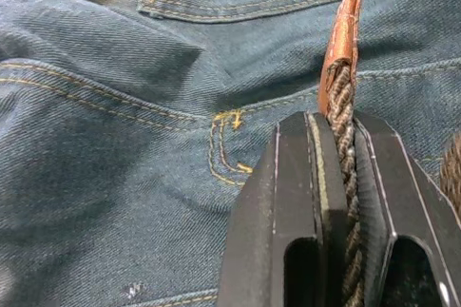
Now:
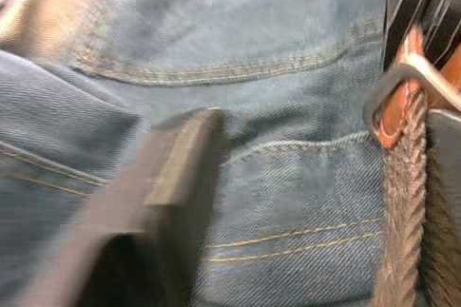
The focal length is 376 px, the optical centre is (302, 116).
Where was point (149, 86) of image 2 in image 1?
[210, 23]
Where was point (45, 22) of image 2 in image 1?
out of view
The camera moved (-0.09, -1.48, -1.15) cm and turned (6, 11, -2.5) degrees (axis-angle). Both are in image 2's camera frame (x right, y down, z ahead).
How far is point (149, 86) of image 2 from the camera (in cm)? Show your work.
Same point in image 1: (210, 23)
Lens distortion: small
Corrected for the turn = (210, 23) rotated by (-6, -11, 2.5) degrees = (135, 53)
Shift in y = 53 - 86 = -33 px
Pixels from centre = 53 - 116 = -63 px
Depth = (focal length × move down - pixels from centre × move ahead) / shift = (376 × (-1.48) - (-63) × (-1.15)) / (-33) = (-556.48 - 72.45) / (-33) = -628.93 / (-33) = 19.1 cm
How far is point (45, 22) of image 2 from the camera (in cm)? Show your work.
Same point in image 1: out of view, so can't triangulate
Depth by eye ≈ 18.3 cm
